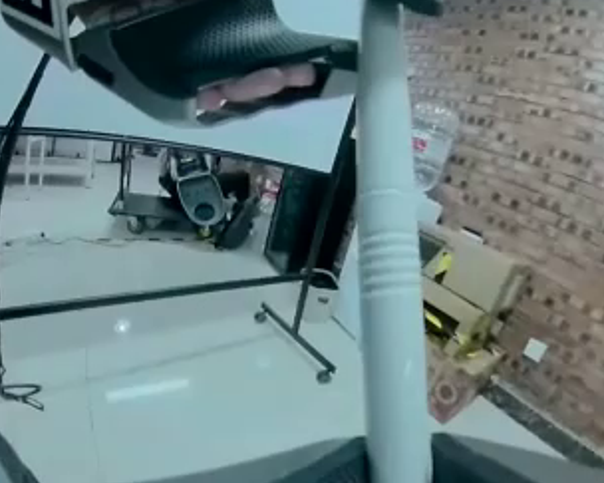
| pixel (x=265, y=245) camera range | 236cm |
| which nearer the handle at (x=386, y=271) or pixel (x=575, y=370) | the handle at (x=386, y=271) |
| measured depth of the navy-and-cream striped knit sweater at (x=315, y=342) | not in the image |
